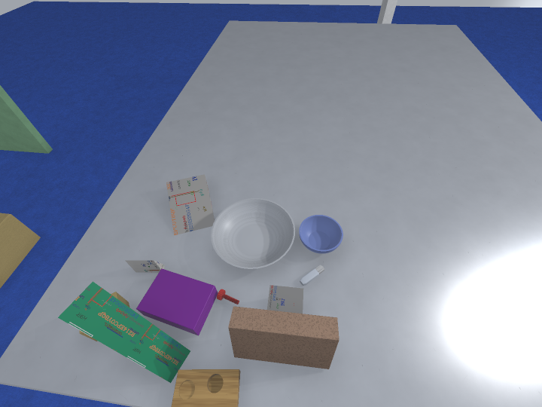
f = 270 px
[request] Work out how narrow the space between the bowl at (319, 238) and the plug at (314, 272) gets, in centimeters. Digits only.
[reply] 2.2
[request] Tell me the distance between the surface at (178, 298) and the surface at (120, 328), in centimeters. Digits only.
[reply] 10.9
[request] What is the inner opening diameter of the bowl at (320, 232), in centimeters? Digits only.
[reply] 8.3
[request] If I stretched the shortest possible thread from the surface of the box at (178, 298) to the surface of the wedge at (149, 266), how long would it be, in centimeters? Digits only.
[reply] 1.5
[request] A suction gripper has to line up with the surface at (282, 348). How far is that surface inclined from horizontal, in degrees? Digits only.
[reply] 78
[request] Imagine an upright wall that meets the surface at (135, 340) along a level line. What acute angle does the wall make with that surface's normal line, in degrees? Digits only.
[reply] 59
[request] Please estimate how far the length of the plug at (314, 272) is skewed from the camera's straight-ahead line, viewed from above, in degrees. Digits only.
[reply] 56
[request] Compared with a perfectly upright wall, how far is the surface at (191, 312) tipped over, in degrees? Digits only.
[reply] 90
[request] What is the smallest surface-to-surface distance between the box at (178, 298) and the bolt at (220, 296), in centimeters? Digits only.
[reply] 0.5
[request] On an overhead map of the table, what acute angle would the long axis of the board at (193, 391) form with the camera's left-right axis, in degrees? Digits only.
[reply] 0
